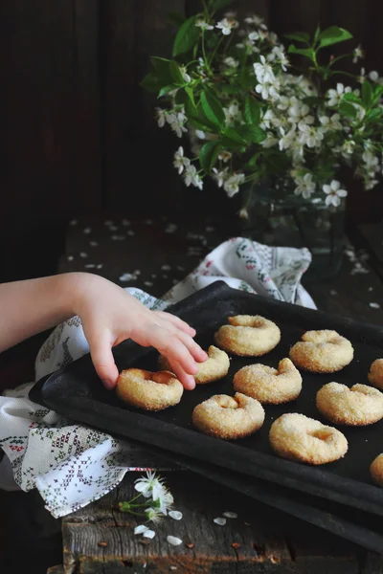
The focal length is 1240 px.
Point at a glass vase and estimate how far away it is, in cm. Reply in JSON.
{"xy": [296, 226], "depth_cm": 141.8}
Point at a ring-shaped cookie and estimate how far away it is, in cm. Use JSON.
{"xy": [306, 439], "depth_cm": 96.6}
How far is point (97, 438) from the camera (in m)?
1.019
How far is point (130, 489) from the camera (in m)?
0.996
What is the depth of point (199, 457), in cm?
96.4
